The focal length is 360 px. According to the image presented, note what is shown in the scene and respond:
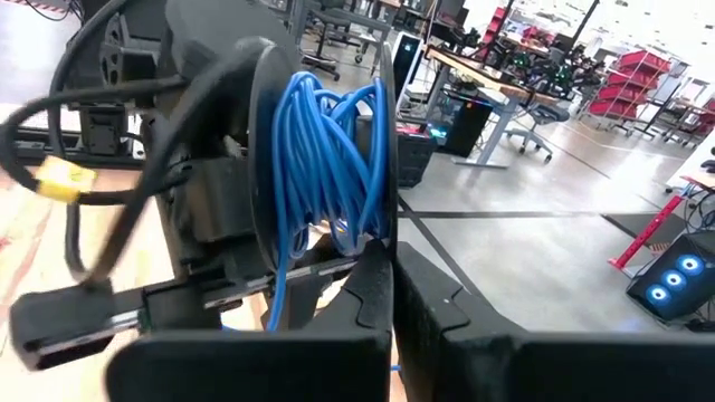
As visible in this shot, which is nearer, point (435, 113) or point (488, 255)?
point (488, 255)

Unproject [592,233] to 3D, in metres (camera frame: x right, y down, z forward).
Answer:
(1.861, 0.286, 2.813)

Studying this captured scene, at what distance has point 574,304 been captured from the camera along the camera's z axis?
6.516ft

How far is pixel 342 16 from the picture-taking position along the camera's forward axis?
421.0 centimetres

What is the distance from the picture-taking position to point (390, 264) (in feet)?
0.29

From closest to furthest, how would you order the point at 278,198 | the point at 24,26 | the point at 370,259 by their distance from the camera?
1. the point at 370,259
2. the point at 278,198
3. the point at 24,26

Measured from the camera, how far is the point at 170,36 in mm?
167

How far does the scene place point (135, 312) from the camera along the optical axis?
0.16 m

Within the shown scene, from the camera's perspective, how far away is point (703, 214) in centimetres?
255.4

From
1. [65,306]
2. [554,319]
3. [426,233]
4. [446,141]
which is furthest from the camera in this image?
[446,141]

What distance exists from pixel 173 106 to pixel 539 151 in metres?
4.71

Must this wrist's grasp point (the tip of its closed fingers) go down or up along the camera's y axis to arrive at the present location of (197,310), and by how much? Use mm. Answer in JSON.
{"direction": "down", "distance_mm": 35}

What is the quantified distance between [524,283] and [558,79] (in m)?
2.19

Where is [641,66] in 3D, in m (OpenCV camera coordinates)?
(3.882, -1.783, 4.846)

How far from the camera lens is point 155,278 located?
38.6 cm

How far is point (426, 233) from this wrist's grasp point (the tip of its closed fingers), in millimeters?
2068

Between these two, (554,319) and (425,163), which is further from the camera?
(425,163)

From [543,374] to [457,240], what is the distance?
2229mm

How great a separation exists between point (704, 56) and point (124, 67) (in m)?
6.48

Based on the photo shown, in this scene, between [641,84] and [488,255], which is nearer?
[488,255]

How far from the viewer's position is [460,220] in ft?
7.85

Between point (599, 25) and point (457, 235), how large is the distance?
4.39m

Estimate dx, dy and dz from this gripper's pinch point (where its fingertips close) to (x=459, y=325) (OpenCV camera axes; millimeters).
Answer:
(7, 3, -50)

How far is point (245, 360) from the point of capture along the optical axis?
0.03m

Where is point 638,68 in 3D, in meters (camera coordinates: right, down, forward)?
(3.856, -1.761, 4.870)

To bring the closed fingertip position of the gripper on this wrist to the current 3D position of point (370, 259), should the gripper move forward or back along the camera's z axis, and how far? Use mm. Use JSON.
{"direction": "back", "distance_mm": 20}

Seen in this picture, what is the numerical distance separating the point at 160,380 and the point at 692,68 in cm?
655.7
